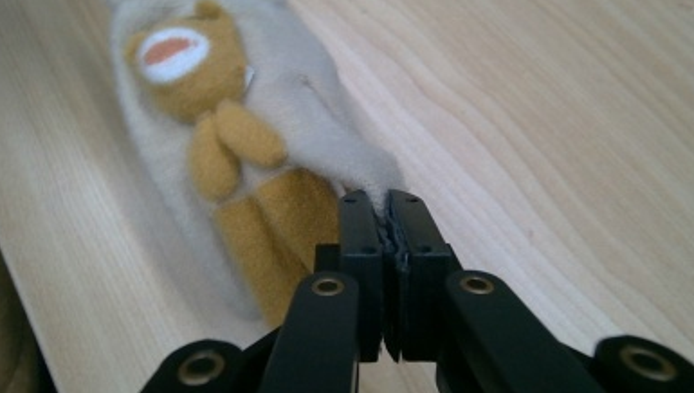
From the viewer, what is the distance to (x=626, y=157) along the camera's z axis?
220 mm

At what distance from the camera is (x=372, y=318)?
0.249 feet

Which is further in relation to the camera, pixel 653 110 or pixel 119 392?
pixel 653 110

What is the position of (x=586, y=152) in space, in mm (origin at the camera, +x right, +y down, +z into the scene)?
(134, -25, 219)

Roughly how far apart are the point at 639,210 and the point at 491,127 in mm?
89

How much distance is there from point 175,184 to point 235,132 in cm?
3.4

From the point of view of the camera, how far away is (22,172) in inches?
7.78

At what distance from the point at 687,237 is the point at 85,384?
298mm

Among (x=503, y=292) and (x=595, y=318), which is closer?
(x=503, y=292)

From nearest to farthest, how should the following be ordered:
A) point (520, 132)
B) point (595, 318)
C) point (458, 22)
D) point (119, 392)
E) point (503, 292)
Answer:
point (503, 292) < point (119, 392) < point (595, 318) < point (520, 132) < point (458, 22)

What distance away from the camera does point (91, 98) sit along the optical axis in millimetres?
214

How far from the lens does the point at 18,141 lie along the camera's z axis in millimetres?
203

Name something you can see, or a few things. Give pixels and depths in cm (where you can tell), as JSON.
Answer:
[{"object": "bear", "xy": [222, 132], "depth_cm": 14.8}, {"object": "cloth", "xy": [323, 114]}]

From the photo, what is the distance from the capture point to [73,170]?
0.199 metres

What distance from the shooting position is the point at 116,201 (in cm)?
19.5

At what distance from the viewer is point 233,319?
0.583 feet

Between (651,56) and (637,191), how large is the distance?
9.8 centimetres

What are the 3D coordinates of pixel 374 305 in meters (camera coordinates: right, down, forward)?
(0.005, 0.021, 0.076)
